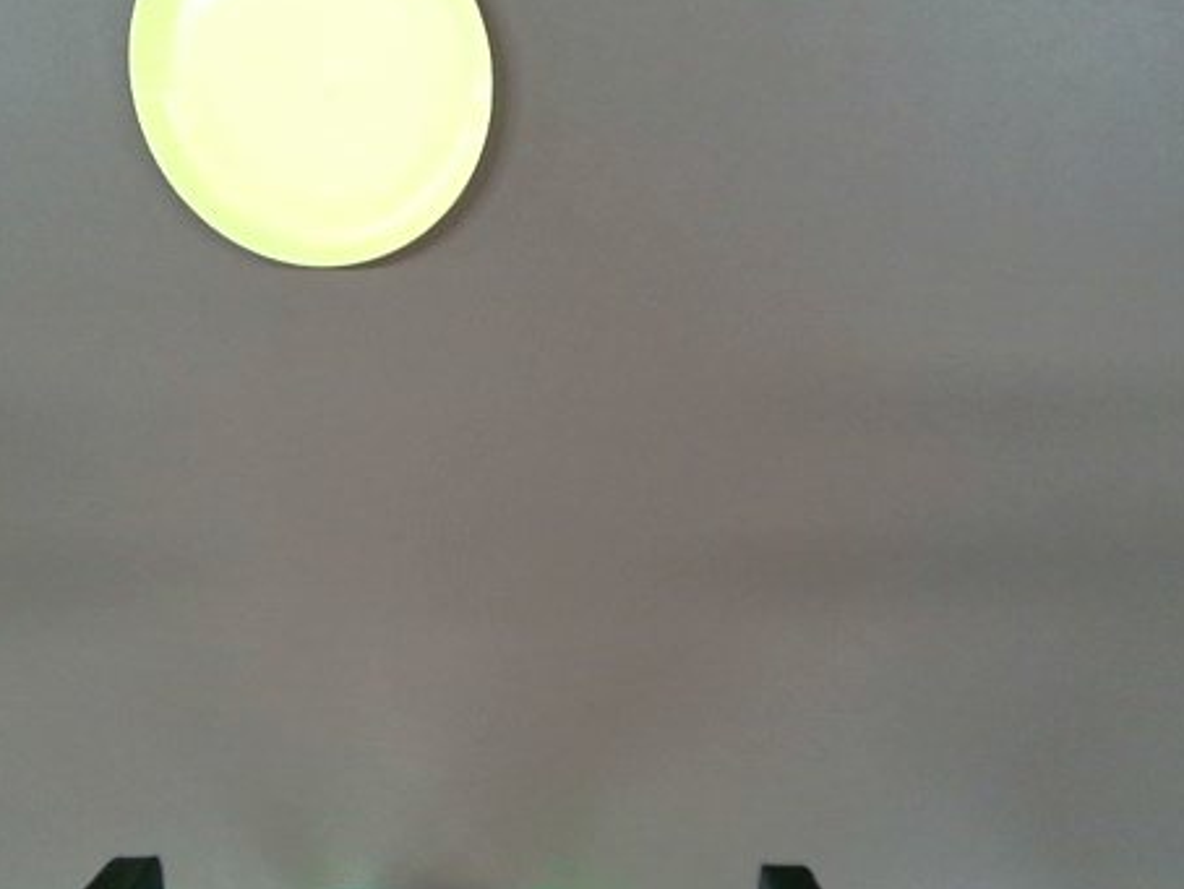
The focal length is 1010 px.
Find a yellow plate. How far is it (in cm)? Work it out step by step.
Location: (309, 56)
Edge pixels: (131, 79), (491, 79)
Apparent size = 491 − 131 = 360 px
Actual size ≈ 18.5 cm
Distance = focal length × actual size ÷ apparent size = 1010 × 18.5 ÷ 360 = 51.9 cm
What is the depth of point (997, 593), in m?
0.642
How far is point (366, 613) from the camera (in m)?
0.645
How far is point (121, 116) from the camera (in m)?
0.535
